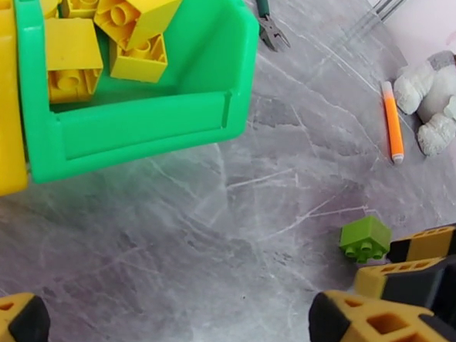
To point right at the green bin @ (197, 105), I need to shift 0.6cm right and 3.2cm up.
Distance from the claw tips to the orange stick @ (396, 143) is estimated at 33.5cm.
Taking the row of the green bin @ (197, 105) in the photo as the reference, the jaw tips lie below it.
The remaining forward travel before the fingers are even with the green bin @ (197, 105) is 9.7cm.
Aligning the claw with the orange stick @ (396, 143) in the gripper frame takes 24.7cm right and 4.7cm down.
